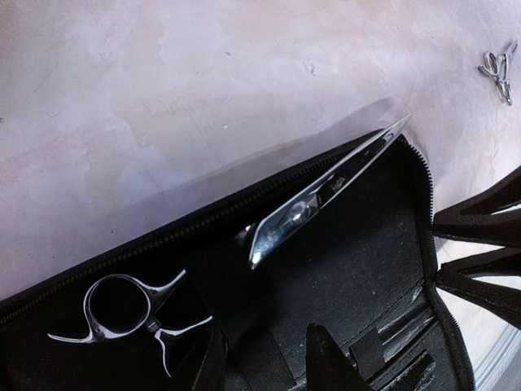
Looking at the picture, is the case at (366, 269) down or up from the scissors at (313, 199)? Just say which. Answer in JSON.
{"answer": "down"}

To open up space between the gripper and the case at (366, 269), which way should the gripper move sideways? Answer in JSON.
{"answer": "left"}

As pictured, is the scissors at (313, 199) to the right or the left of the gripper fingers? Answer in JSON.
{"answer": "right"}

